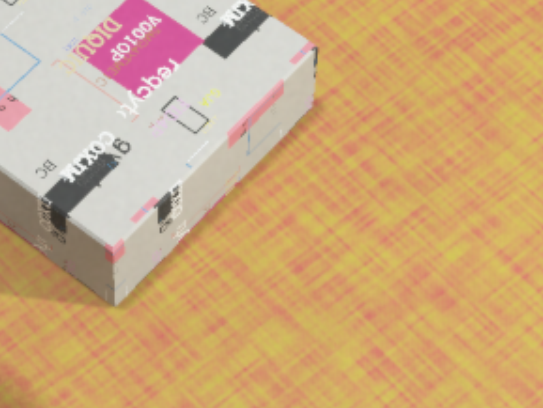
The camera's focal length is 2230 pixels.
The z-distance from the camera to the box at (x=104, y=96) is 56 cm.
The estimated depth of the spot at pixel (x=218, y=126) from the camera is 56 cm.
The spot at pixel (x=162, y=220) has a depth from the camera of 55 cm.
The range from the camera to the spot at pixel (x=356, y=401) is 55 cm.
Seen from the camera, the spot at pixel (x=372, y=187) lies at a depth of 58 cm.
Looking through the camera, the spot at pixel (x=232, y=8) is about 58 cm away.
